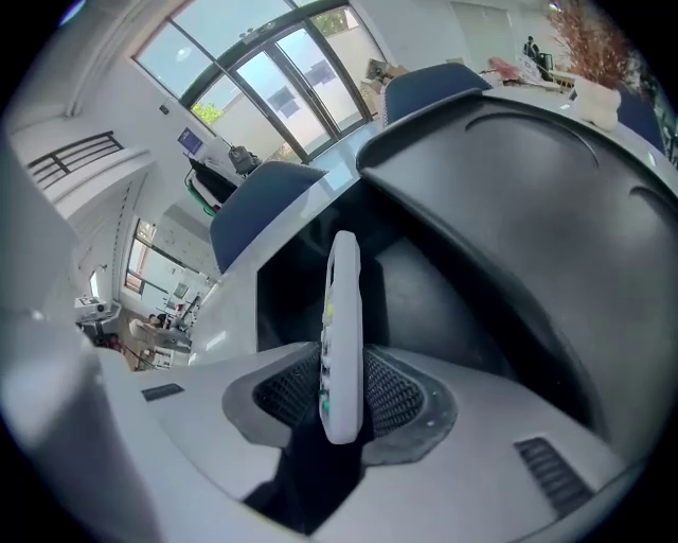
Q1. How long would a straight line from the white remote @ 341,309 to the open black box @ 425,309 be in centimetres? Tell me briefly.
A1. Just about 5.4 cm.

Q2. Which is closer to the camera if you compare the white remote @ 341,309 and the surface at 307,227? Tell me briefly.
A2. The white remote @ 341,309, it seems.

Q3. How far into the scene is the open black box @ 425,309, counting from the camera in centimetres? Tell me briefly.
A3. 9.4 cm from the camera.

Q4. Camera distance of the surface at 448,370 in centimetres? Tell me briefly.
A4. 6.1 cm.

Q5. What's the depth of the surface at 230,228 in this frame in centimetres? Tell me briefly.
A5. It's 37.1 cm away.

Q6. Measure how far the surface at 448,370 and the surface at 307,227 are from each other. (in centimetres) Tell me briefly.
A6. Roughly 13.3 cm.

